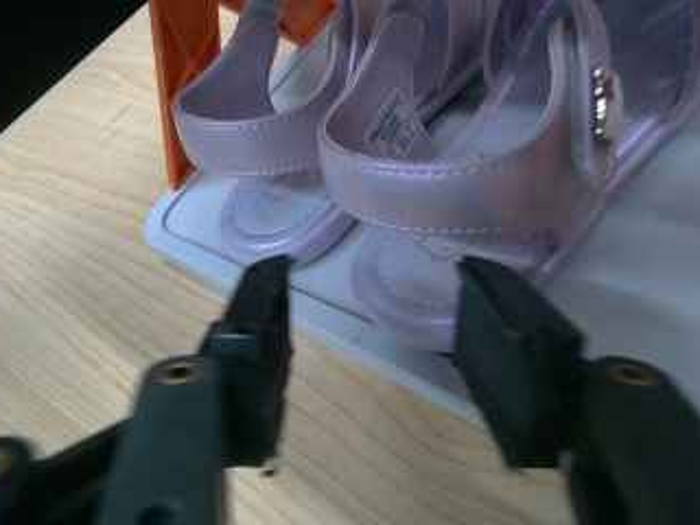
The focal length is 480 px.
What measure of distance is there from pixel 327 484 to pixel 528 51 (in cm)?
15.7

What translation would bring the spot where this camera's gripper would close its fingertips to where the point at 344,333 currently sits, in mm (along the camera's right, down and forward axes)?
(-7, 15, 32)

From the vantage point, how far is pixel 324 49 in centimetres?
25.2

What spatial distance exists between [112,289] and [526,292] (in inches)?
7.56

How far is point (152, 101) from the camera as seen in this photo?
1.043 feet

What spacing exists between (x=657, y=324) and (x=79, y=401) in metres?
0.195

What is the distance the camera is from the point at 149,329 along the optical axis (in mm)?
190

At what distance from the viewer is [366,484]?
4.96 inches

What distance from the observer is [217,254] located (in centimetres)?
18.6

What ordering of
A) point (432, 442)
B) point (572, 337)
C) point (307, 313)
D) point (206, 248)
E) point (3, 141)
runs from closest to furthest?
1. point (572, 337)
2. point (432, 442)
3. point (307, 313)
4. point (206, 248)
5. point (3, 141)

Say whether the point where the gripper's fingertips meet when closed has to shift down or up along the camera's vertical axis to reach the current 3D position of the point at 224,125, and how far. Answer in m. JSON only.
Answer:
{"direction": "up", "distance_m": 0.043}

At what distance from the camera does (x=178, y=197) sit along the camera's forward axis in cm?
21.9

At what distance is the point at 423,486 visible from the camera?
0.397 ft

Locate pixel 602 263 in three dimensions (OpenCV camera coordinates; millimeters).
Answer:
(68, 0, 130)

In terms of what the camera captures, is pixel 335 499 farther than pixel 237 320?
Yes

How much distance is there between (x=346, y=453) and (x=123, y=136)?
0.262m

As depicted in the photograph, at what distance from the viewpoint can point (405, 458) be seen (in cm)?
12.6

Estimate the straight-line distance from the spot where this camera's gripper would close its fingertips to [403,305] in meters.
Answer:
0.029

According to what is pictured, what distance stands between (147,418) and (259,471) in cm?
8.8

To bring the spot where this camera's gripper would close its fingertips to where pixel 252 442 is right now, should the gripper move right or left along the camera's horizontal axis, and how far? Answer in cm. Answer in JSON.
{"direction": "left", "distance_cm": 2.1}

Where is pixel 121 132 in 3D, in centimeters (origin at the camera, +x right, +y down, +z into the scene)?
(-15.2, -8.6, 30.9)

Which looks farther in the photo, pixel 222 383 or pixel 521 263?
pixel 521 263

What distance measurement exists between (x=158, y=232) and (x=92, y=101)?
219mm

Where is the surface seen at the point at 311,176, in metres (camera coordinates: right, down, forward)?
(-0.014, -0.031, 0.169)

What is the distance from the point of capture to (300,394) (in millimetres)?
149

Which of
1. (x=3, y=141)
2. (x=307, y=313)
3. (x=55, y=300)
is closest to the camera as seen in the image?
(x=307, y=313)

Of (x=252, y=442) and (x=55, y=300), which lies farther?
(x=55, y=300)
